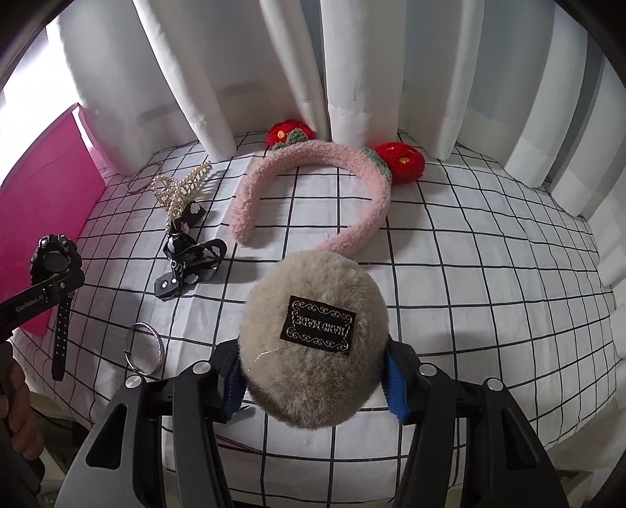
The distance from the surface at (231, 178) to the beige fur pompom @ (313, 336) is 9.8 in.
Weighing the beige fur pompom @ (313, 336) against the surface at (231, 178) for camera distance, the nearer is the beige fur pompom @ (313, 336).
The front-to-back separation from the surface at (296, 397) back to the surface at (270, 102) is 8.1 in.
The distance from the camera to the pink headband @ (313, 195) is 9.6 in.
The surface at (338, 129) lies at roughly 9.9 in from the camera.
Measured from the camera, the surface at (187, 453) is 1.6 in away.
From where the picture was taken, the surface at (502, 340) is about 6.1 in away.
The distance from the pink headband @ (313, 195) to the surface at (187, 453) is 9.4 in.
